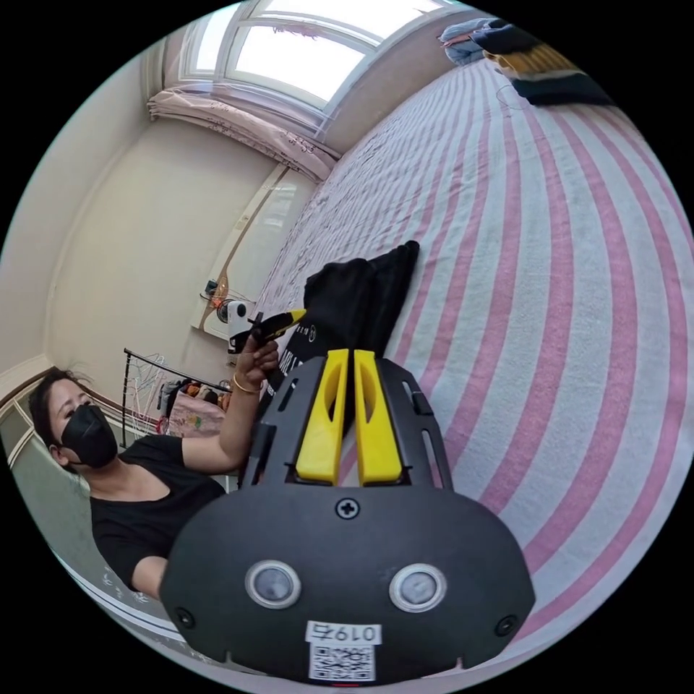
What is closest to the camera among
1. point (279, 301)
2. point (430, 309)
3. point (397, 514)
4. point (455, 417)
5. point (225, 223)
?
point (397, 514)

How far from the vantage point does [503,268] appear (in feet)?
0.379

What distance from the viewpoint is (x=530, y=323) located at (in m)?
0.092

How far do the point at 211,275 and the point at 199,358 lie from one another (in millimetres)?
908

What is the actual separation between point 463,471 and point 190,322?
2490 millimetres

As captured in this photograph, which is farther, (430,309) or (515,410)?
(430,309)

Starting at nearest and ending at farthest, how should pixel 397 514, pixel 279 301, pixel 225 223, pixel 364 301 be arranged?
pixel 397 514 < pixel 364 301 < pixel 279 301 < pixel 225 223

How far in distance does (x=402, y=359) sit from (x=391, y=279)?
8.7 centimetres

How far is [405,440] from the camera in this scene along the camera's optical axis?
0.068m

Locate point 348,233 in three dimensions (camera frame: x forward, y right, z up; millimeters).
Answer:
(470, -1, 307)

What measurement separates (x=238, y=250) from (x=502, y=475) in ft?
8.045

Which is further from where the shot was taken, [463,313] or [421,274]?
[421,274]

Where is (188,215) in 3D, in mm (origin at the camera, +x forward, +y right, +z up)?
(1511, -1790, 1522)

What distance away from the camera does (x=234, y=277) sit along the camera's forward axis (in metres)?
1.857

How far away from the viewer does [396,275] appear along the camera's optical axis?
201mm

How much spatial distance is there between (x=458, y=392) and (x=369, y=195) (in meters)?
0.556

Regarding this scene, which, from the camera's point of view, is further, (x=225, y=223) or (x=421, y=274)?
(x=225, y=223)

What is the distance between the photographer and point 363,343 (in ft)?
0.705

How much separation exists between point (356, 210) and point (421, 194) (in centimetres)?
30.7

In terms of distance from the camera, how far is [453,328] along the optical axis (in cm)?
14.4

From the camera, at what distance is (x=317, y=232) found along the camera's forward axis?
3.017ft

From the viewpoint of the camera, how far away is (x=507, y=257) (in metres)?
0.113

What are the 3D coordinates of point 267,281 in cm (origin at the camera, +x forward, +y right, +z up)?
(194.1, -84.9, 73.9)
